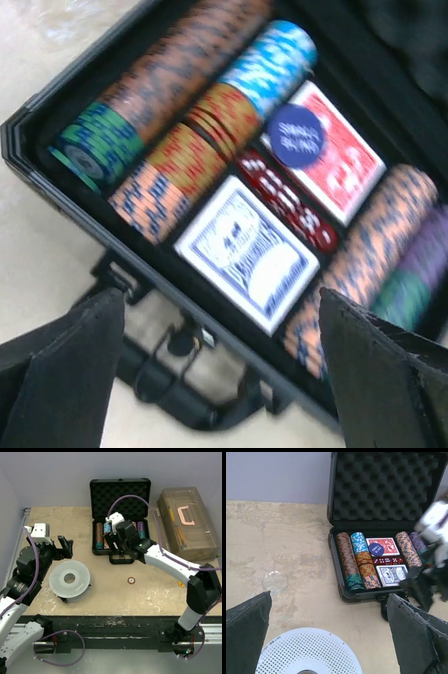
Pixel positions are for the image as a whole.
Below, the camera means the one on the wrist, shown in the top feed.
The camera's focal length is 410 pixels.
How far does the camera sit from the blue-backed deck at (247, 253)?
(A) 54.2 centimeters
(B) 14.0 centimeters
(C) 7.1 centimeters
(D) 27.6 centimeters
D
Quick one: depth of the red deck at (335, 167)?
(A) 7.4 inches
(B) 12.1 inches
B
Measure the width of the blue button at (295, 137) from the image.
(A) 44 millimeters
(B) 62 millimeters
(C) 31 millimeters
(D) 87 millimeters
A
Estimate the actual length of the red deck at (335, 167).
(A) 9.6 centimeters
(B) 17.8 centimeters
A
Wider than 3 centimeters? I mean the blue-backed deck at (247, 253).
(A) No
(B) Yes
B
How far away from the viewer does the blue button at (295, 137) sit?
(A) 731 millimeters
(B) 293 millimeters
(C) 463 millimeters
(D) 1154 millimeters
B
